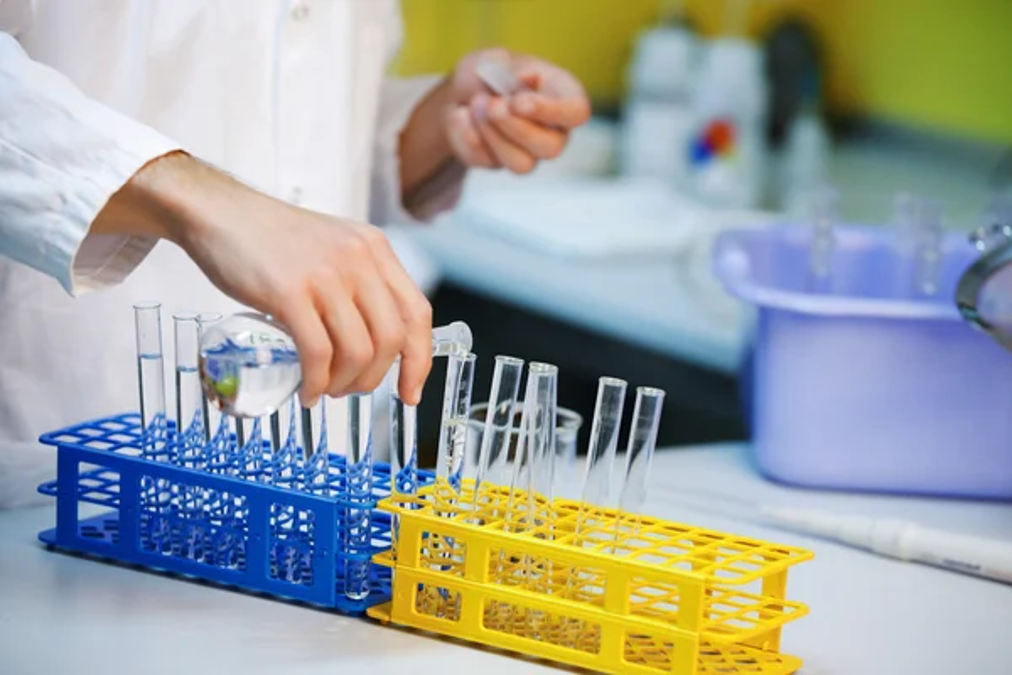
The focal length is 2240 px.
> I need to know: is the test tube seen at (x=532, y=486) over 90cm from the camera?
Yes.
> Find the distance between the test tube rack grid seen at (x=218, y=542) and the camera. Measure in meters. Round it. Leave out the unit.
1.30
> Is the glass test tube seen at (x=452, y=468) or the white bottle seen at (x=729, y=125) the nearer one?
glass test tube
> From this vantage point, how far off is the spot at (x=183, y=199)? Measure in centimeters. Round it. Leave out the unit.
121
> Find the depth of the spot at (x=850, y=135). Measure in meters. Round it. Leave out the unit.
2.60
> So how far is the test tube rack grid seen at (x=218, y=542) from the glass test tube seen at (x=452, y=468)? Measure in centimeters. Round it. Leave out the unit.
15
